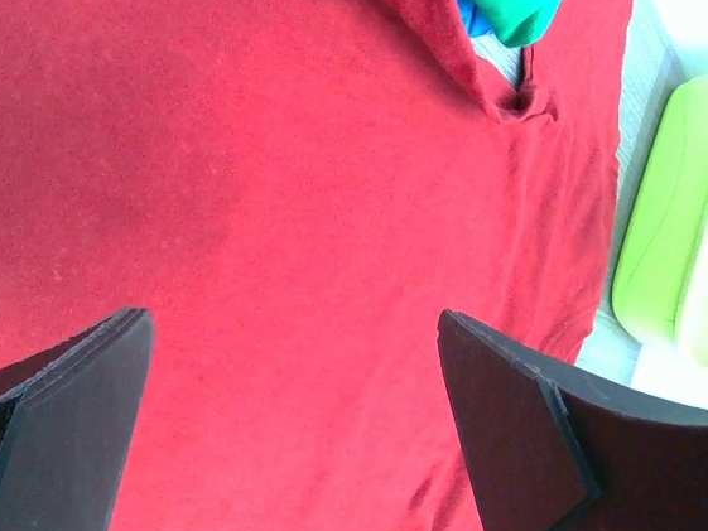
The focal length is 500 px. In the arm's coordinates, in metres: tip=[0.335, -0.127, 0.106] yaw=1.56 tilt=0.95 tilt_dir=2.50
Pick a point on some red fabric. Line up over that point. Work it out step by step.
Red fabric: pixel (266, 149)
Spot straight below the gripper: (164, 275)
Offset right in the image ≈ 0.054 m
Offset up in the image ≈ 0.056 m
Image right, in the arm's axes = (cos(yaw), sin(yaw)) = (cos(1.56), sin(1.56)) = (0.011, 1.000)
Image up, in the arm's axes = (-sin(yaw), cos(yaw)) = (-1.000, 0.011)
Move = offset right × image right + offset up × image up = 0.054 × (0.011, 1.000) + 0.056 × (-1.000, 0.011) = (-0.055, 0.055) m
Target = tip + move = (0.335, -0.127) + (-0.055, 0.055) = (0.280, -0.072) m
Distance to move = √((-0.055)² + 0.055²) = 0.078 m
Lined up already (within 0.02 m)? 0.078 ≥ 0.02, so no
